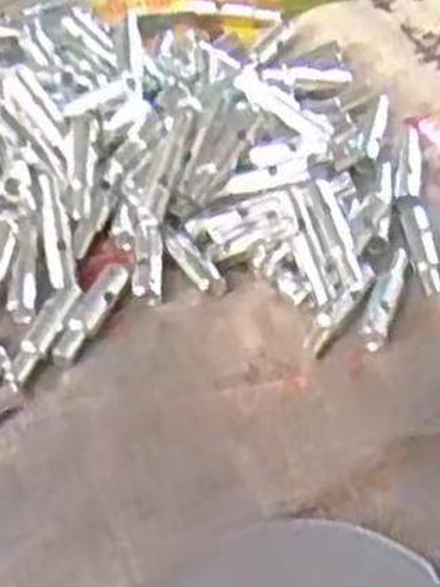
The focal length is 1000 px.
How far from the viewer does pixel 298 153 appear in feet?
1.441

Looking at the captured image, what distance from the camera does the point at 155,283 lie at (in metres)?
0.424

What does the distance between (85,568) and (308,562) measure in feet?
0.244

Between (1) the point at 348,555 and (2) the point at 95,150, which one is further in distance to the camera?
(2) the point at 95,150

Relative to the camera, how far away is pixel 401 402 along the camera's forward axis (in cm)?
37.3

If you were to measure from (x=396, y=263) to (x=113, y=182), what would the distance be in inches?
5.15

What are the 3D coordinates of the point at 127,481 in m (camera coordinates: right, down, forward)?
(-0.032, 0.067, 0.358)

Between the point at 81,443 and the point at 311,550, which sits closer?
the point at 311,550

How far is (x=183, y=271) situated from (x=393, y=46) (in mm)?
203

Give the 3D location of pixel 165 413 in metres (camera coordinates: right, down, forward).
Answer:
(-0.020, 0.046, 0.380)

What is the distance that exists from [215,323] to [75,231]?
0.258 feet

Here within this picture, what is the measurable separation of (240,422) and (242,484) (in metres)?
0.029

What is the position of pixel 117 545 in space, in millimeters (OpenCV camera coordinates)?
(-34, 85, 338)

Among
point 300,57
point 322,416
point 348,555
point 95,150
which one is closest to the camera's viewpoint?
point 348,555

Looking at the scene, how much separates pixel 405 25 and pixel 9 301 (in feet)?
0.924

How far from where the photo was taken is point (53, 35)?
0.517 metres

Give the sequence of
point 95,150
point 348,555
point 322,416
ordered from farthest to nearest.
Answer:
point 95,150, point 322,416, point 348,555

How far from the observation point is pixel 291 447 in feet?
1.185

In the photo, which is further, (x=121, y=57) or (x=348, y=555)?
(x=121, y=57)

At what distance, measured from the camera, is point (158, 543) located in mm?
336

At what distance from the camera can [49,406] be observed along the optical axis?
38.9cm

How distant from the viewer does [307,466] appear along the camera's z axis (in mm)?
354

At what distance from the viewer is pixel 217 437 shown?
368 mm
